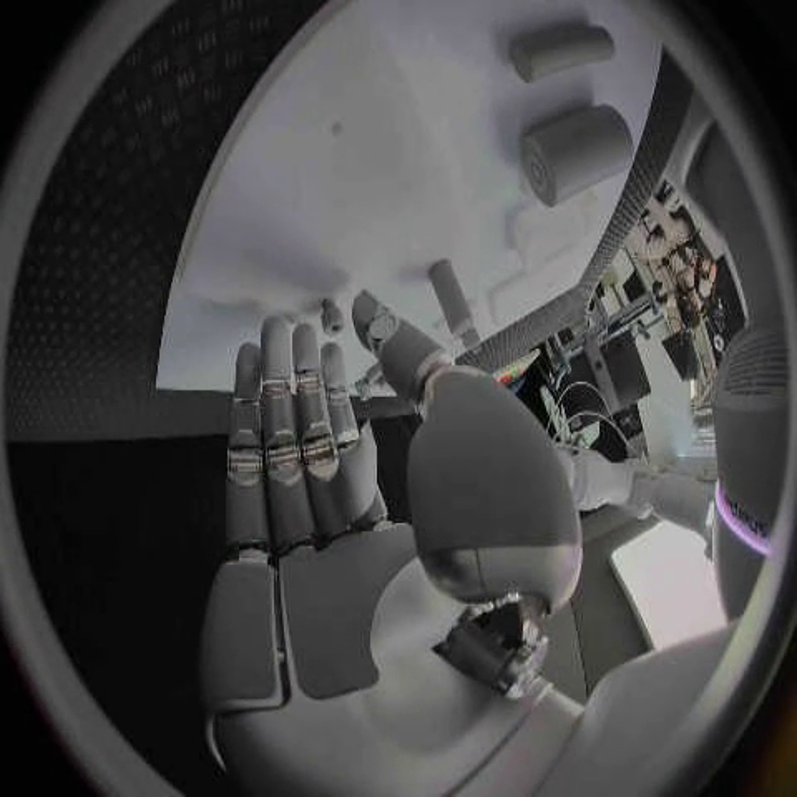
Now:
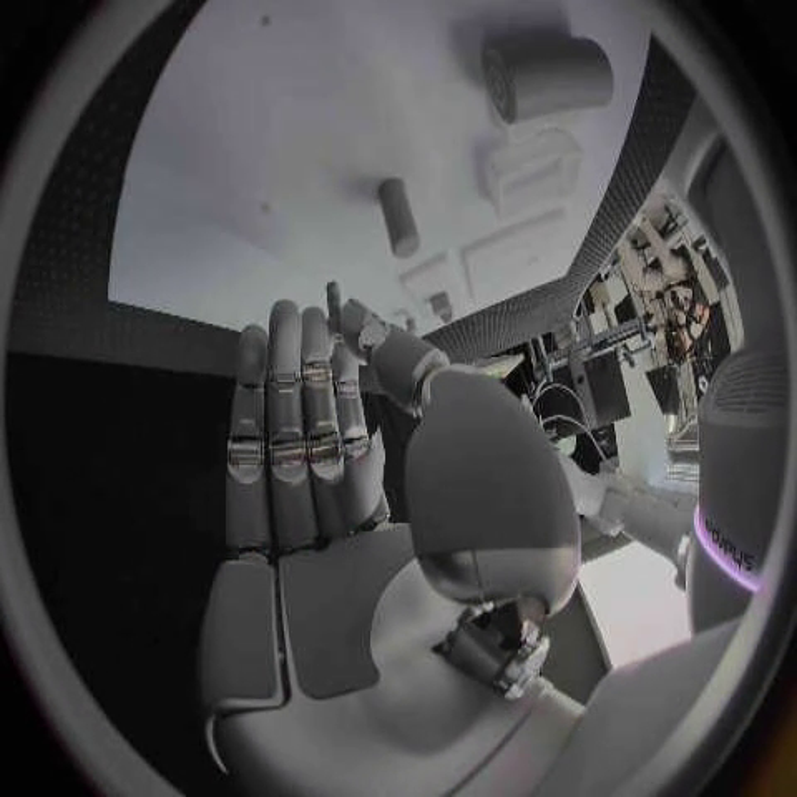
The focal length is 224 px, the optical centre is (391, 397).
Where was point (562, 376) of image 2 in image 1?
[580, 364]
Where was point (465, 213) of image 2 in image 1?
[495, 265]
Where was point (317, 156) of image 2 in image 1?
[375, 249]
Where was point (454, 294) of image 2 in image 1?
[480, 325]
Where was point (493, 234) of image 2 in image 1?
[517, 273]
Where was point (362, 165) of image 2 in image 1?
[414, 249]
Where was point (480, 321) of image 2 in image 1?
[502, 337]
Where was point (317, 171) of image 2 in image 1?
[374, 261]
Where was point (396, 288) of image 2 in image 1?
[429, 328]
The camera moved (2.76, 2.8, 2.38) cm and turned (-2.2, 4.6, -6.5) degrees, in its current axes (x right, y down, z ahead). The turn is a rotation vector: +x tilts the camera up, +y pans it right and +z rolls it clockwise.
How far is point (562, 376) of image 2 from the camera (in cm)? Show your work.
Same point in image 1: (580, 364)
Lens distortion: too large to triangulate
Estimated depth ≈ 109.2 cm
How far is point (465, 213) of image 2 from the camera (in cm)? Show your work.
Same point in image 1: (495, 265)
Lens distortion: too large to triangulate
Estimated depth ≈ 14.7 cm
